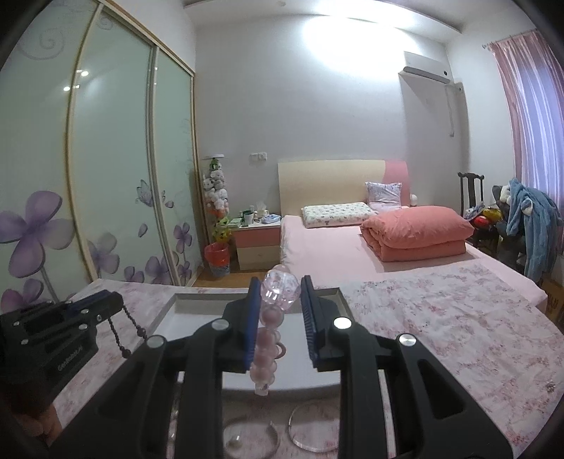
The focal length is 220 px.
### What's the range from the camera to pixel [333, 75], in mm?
~1925 millimetres.

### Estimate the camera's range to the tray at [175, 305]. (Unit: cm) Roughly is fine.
~38 centimetres.

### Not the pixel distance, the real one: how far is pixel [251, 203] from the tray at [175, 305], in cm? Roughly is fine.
~200 centimetres.

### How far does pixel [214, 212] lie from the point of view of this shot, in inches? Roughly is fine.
~86 inches.

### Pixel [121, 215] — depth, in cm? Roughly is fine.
~106 centimetres.

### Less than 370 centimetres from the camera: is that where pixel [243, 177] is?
Yes.

